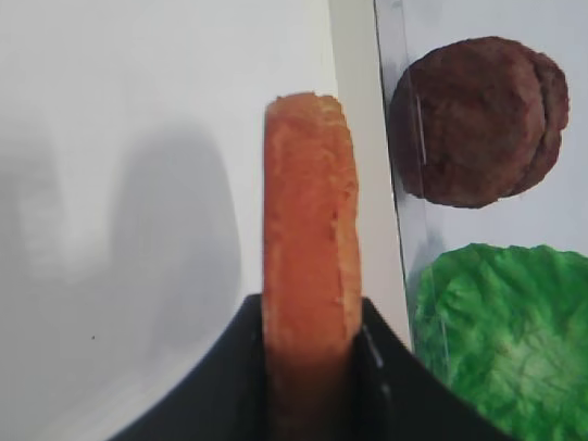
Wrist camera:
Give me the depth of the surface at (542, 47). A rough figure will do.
I'd say 0.44 metres.
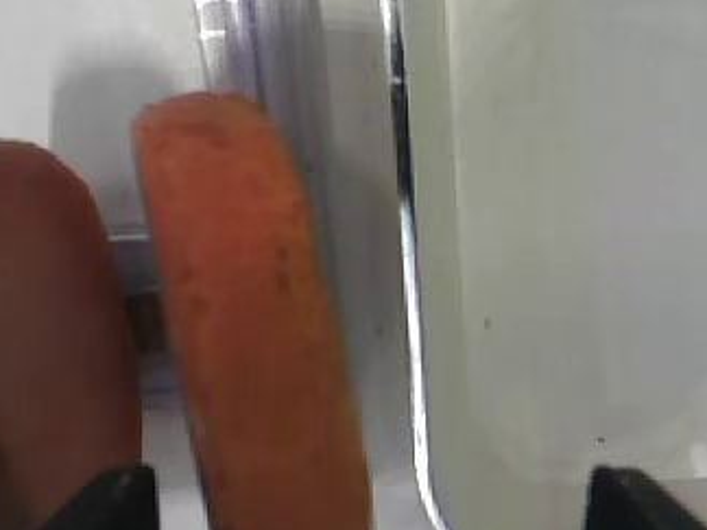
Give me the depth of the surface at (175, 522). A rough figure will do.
I'd say 0.23 metres.
